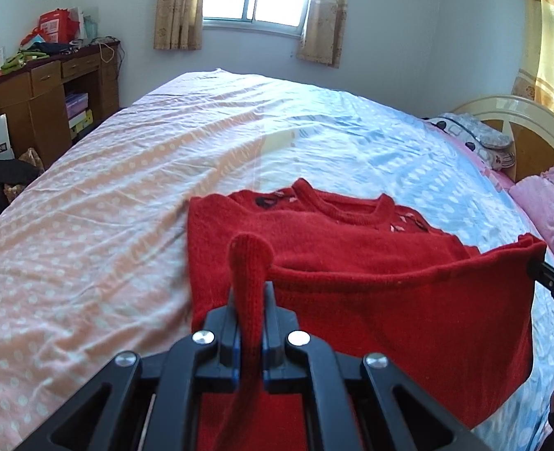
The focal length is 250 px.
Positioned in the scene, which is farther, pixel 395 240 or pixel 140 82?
pixel 140 82

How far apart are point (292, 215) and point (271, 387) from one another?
22.2cm

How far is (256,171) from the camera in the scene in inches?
15.12

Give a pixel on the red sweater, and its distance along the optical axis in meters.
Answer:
(403, 315), 0.160 meters

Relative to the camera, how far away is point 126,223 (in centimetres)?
23.6

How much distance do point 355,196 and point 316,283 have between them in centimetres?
27.9

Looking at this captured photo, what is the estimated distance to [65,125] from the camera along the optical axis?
1.097m

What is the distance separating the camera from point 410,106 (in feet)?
6.602

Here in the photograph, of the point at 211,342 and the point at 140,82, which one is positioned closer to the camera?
the point at 211,342

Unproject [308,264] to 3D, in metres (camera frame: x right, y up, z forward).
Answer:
(0.027, -0.032, 0.211)

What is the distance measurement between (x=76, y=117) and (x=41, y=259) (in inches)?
71.25

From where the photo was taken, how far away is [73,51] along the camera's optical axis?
0.916m

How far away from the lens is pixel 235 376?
0.213 ft

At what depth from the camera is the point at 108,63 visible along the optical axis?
138.5 cm

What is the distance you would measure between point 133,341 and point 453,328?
0.262 metres

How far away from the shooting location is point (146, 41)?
4.918 feet

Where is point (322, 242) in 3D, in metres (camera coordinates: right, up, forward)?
(0.045, -0.017, 0.247)

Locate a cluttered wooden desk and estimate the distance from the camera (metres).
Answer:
(49, 105), 0.890 metres

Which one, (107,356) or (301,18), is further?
(301,18)
